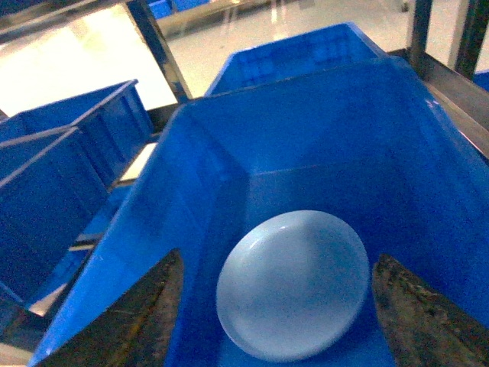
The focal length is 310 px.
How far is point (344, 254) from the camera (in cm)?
37.7
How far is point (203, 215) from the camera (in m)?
0.493
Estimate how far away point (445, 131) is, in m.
0.267
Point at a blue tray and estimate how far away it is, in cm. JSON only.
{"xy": [340, 45], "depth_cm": 80.7}
